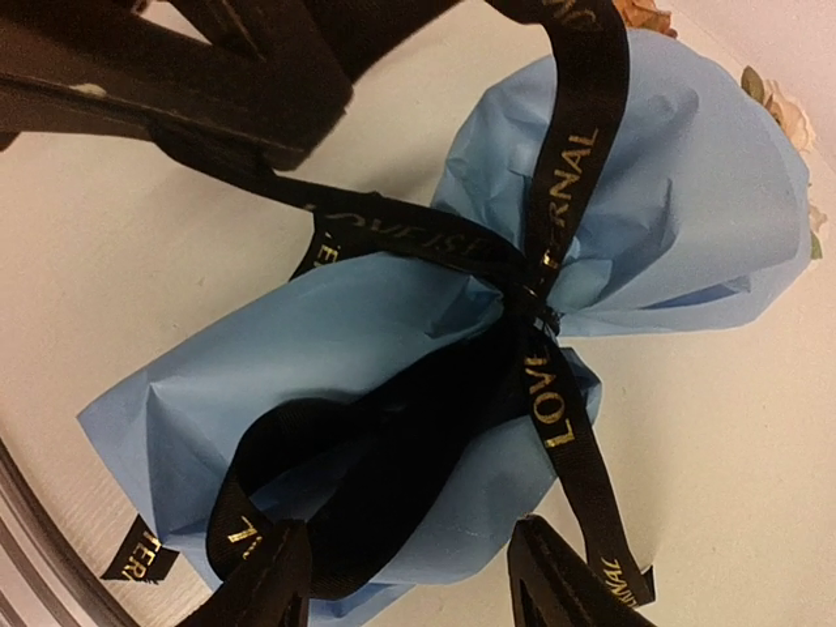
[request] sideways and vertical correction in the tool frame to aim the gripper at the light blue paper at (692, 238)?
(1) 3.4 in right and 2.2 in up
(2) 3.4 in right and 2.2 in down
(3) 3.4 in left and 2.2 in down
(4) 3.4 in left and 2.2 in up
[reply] 1
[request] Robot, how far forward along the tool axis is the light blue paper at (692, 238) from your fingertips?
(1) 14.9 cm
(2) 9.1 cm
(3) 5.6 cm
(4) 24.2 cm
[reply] 3
